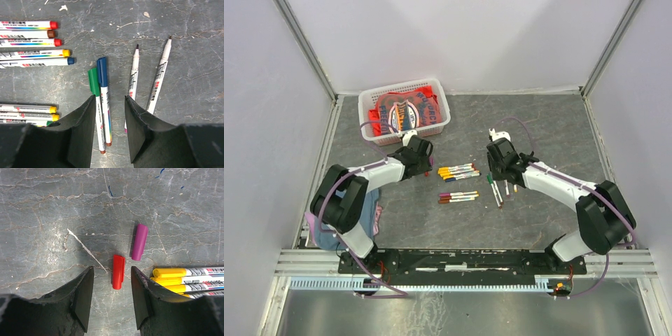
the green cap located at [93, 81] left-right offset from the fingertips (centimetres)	2.4 to the left
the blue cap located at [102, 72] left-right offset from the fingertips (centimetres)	1.2 to the left
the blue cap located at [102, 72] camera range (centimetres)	18.9
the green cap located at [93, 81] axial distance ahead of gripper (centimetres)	4.3
